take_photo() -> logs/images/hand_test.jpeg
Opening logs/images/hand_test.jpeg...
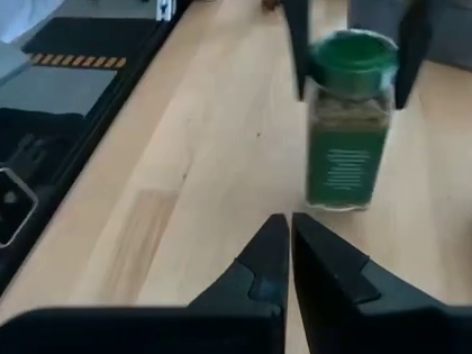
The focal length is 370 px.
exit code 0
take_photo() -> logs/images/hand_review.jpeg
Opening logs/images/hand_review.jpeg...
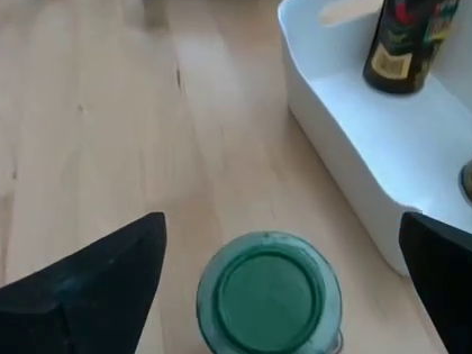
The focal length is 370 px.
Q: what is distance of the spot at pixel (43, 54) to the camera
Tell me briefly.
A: Around 36.9 centimetres.
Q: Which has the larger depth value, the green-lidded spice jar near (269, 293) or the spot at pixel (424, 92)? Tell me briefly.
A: Probably the spot at pixel (424, 92).
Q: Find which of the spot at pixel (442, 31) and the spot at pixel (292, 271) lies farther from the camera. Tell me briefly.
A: The spot at pixel (442, 31).
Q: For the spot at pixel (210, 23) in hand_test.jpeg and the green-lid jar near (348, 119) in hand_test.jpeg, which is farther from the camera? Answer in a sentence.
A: That's the spot at pixel (210, 23) in hand_test.jpeg.
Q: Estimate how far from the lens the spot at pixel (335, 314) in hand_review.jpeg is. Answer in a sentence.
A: The depth is 10.7 centimetres.
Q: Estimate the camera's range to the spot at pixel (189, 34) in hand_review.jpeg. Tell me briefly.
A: Roughly 36.4 centimetres.
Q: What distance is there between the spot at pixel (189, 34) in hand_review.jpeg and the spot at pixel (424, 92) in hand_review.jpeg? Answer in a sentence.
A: It's about 22.6 centimetres.
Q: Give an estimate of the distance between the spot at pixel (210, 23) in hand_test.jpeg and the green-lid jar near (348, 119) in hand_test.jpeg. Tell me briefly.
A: Best guess: 34.2 centimetres.
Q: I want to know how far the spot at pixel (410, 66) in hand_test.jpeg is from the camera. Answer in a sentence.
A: I'd say 17.0 centimetres.
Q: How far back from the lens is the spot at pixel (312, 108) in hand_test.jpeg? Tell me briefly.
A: Depth: 18.1 centimetres.
